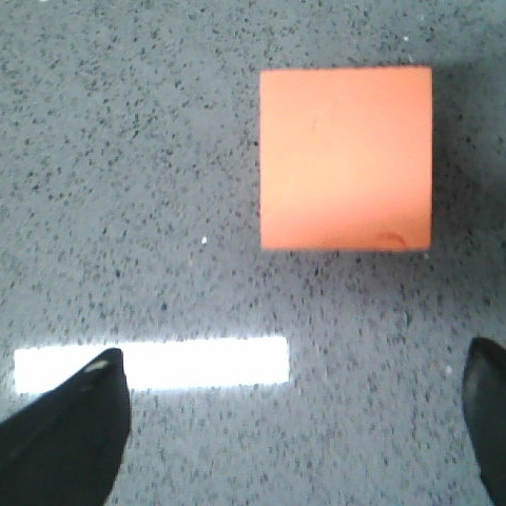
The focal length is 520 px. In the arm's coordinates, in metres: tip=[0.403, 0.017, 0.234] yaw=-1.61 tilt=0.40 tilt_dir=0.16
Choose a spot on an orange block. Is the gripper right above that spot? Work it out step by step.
Orange block: at (346, 132)
Where the gripper would land: (328, 317)
Error right in the picture ≈ 0.010 m
Error up in the picture ≈ 0.071 m
Picture right, in the arm's axes = (cos(yaw), sin(yaw)) = (cos(-1.61), sin(-1.61)) = (-0.039, -0.999)
Picture up, in the arm's axes = (-sin(yaw), cos(yaw)) = (0.999, -0.039)
Move = error right × picture right + error up × picture up = 0.010 × (-0.039, -0.999) + 0.071 × (0.999, -0.039) = (0.071, -0.013) m
Target = tip + move = (0.403, 0.017) + (0.071, -0.013) = (0.474, 0.004) m
Distance to move = √(0.071² + (-0.013)²) = 0.072 m
Lined up (within 0.02 m)? 0.072 ≥ 0.02, so no
